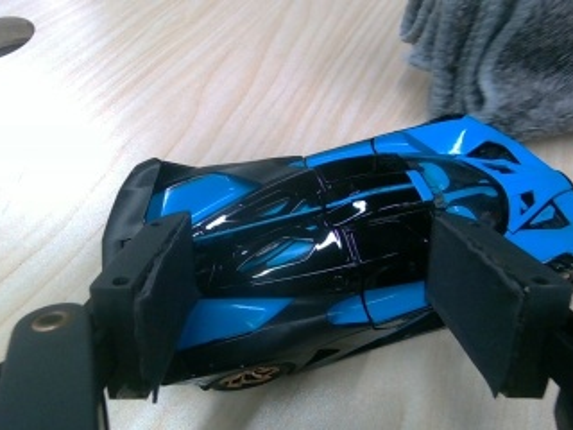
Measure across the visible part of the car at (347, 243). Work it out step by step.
Physical size: about 6.0 cm
Endpoints: (334, 148), (362, 349)
Size in pixels = sqrt((362 - 334)^2 + (349 - 148)^2) = 203 px
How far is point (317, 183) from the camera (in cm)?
10.4
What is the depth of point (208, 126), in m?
0.181
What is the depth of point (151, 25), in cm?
23.4
